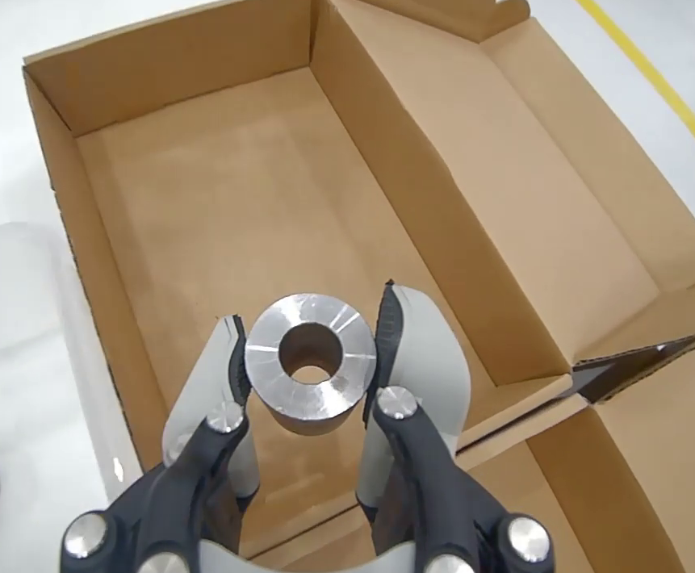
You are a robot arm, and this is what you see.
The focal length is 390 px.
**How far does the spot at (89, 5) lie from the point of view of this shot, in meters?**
0.343 meters

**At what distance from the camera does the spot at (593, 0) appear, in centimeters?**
148.7 centimeters

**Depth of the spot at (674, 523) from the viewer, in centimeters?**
17.7 centimeters

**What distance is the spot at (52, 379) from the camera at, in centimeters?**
22.5 centimeters

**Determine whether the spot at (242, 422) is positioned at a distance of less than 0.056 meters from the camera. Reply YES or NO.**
NO

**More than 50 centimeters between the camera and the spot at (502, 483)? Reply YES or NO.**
NO

